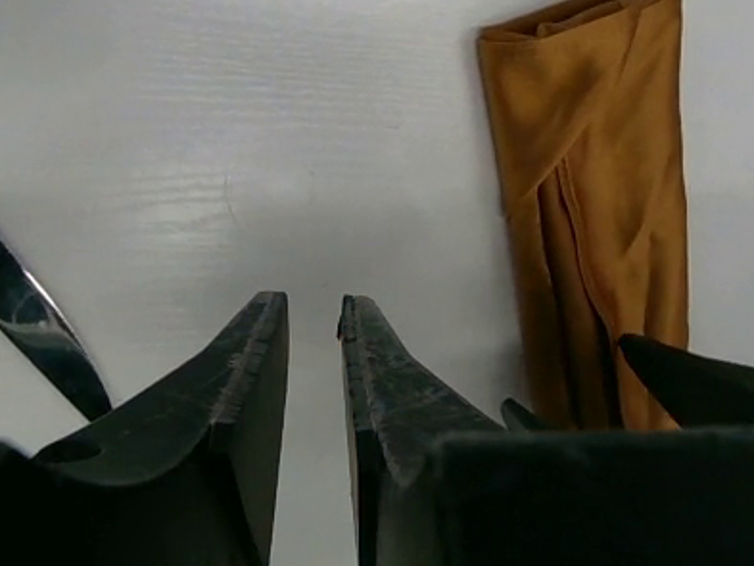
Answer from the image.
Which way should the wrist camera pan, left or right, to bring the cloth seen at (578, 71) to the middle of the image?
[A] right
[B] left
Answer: [A]
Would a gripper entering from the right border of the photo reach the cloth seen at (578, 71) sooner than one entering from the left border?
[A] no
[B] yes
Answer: [B]
